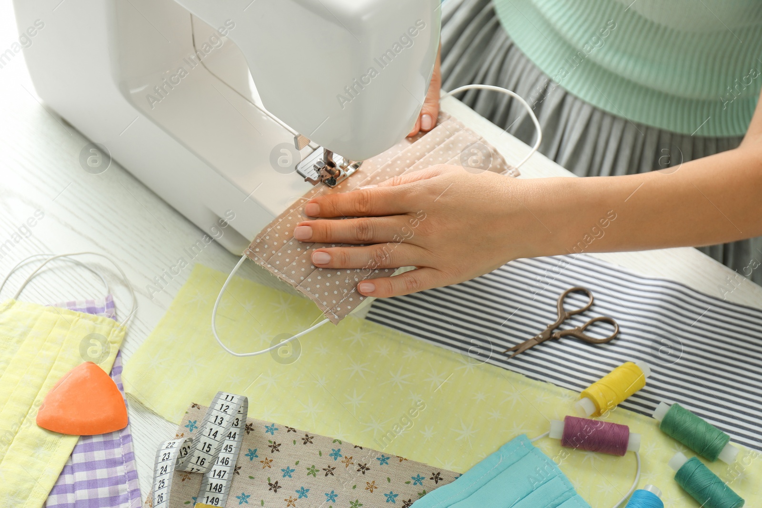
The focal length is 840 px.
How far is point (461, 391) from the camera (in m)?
0.580
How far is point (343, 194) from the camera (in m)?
0.550
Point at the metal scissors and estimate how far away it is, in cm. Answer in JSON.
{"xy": [568, 331], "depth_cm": 59.7}
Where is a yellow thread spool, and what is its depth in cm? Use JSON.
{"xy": [613, 388], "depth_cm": 57.0}
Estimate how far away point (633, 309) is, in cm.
61.2
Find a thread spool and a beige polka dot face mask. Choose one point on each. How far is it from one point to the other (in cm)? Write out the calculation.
Thread spool: pixel (594, 435), depth ≈ 55.8 cm
Beige polka dot face mask: pixel (369, 173), depth ≈ 57.6 cm
Difference across the image ≈ 23.2 cm
Depth difference = 57.6 - 55.8 = 1.8 cm
Total distance = √(difference across the image² + depth difference²) = √(23.2² + 1.8²) = 23.3 cm
